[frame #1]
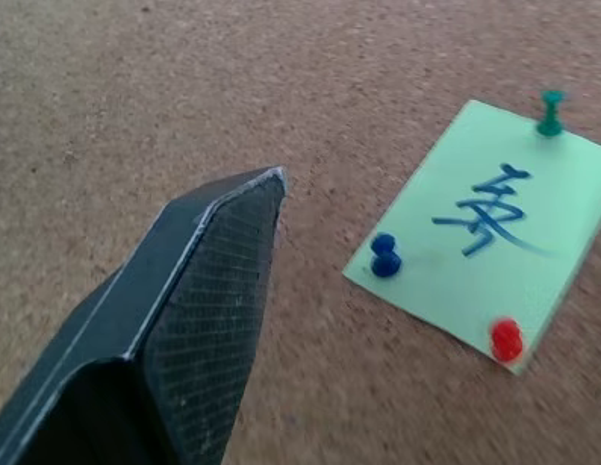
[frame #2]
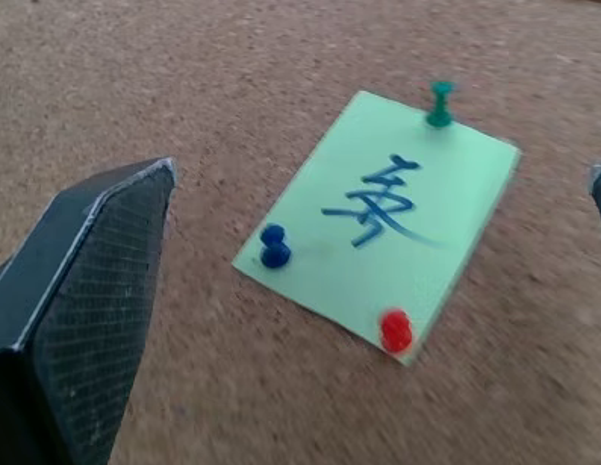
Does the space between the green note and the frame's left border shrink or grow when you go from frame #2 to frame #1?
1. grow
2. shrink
1. grow
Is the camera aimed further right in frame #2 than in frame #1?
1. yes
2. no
1. yes
